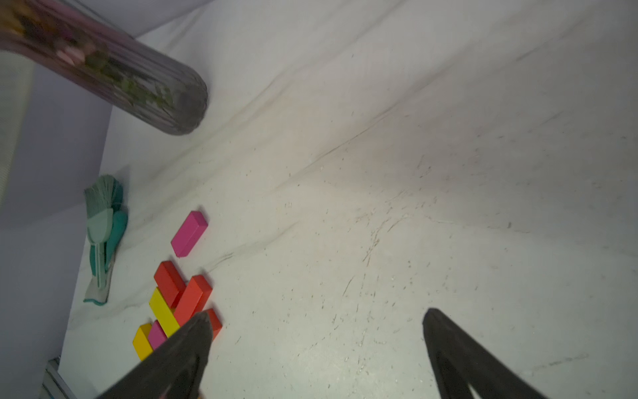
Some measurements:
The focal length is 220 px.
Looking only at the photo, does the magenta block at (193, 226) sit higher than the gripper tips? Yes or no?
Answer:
Yes.
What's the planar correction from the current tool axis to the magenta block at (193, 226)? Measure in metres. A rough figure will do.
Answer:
Left by 0.17 m / down by 0.09 m.
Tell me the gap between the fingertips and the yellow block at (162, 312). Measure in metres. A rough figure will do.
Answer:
About 0.32 m.
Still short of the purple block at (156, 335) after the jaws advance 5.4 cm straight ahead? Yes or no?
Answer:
Yes.
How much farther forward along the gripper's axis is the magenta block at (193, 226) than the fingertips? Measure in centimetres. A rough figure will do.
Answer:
About 19 cm.
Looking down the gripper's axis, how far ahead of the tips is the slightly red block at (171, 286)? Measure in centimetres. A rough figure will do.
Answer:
About 16 cm.
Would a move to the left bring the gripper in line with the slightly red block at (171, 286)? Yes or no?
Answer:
Yes.
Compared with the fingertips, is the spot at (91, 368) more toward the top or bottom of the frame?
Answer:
Bottom.
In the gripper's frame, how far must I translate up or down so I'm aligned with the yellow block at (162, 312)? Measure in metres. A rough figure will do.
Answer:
Down by 0.19 m.
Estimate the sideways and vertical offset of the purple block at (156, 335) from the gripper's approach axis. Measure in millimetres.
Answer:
Left by 222 mm / down by 214 mm.
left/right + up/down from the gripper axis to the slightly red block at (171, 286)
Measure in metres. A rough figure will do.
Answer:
Left by 0.20 m / down by 0.16 m.
